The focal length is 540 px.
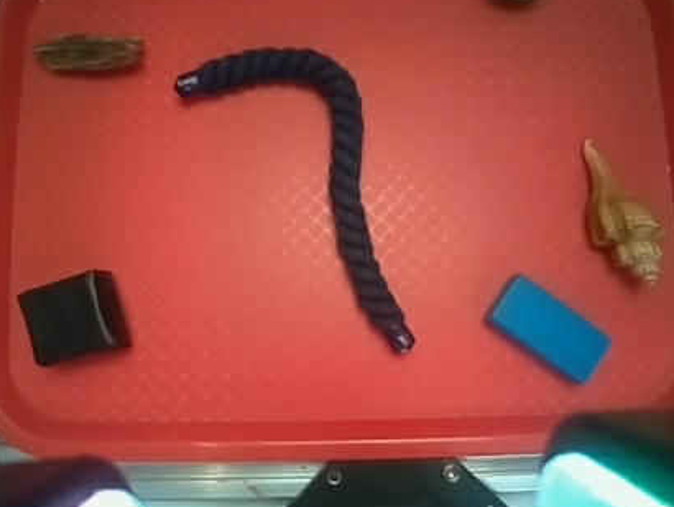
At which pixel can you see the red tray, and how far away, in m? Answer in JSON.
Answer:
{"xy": [260, 394], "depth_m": 0.279}

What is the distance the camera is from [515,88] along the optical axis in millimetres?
307

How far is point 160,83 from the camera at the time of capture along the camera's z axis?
0.310 m

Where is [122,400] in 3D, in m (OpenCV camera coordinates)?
(-0.113, 0.077, 0.279)

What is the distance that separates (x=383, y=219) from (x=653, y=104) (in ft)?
0.556

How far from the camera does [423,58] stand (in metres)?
0.310

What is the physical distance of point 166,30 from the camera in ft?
1.035

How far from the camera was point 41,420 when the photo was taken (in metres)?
0.276

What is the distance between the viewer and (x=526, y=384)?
0.278 m

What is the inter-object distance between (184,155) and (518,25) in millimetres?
202

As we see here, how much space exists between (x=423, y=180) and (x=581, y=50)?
0.398 feet

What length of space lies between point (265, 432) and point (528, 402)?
0.453 feet

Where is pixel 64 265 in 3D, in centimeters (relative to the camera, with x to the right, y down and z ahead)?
(-14.8, 0.6, 29.3)

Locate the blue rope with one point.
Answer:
(344,162)

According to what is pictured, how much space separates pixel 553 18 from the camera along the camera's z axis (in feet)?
1.031

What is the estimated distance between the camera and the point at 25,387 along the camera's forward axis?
282 mm
